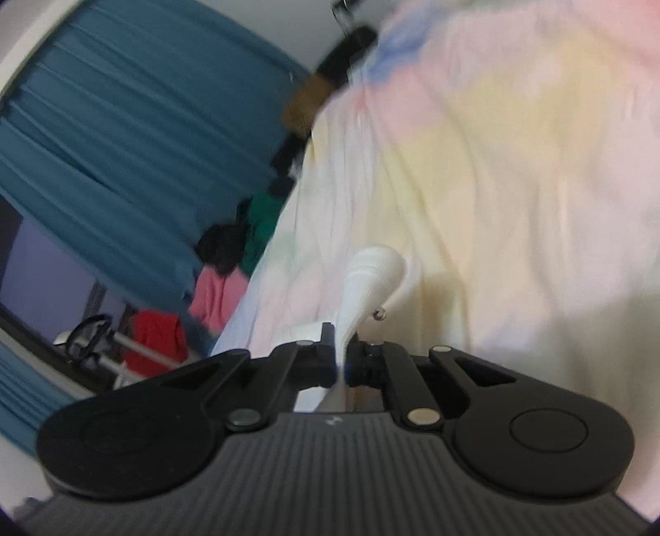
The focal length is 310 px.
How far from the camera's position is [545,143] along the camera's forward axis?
0.191 metres

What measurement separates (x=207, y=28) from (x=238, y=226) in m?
1.286

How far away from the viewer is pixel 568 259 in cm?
14.6

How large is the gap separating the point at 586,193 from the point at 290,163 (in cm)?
154.6

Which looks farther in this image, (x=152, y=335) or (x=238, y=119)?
(x=238, y=119)

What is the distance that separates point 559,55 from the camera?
19.4cm

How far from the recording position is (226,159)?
150.9 centimetres

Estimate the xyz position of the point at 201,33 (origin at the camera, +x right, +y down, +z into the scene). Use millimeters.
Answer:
(-785, -1332, 1296)

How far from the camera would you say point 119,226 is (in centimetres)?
131.5

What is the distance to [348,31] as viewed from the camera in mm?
1176

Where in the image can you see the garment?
(371, 280)

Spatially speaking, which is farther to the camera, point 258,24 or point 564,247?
point 258,24

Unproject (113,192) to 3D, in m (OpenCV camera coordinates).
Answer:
(-1.173, -0.365, 1.276)

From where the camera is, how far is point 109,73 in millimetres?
1108

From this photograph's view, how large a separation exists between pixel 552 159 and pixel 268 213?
964mm

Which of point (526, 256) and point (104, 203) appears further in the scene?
point (104, 203)

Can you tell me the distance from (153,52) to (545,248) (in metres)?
1.957

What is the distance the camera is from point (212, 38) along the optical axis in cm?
133.2
